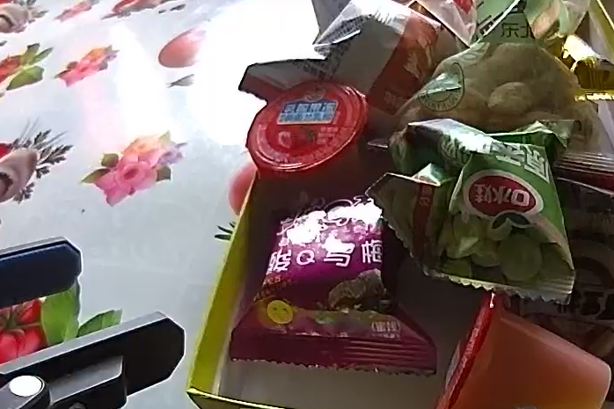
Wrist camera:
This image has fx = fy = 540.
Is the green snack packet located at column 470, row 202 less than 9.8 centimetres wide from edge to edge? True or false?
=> True
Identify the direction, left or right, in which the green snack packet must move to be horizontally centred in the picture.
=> left
